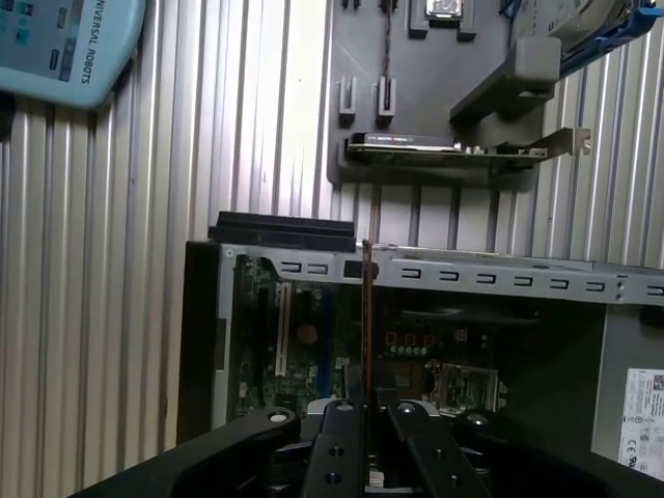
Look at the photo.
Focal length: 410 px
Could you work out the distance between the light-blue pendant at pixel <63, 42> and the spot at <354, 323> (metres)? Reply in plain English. The direct distance between the light-blue pendant at pixel <63, 42> and the spot at <354, 323> works out to 0.362 m.
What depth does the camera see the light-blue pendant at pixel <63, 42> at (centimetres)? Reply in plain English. The z-distance from the camera to the light-blue pendant at pixel <63, 42> is 35.4 cm.
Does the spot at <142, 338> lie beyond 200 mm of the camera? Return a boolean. True
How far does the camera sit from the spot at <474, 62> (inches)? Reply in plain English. In this image, the depth of the spot at <474, 62> is roughly 15.4 in.
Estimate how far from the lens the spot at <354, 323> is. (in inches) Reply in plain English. The distance from the camera to the spot at <354, 323> is 15.6 in.
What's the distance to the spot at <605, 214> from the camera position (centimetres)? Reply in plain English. The range from the camera to the spot at <605, 214> is 41.1 cm.
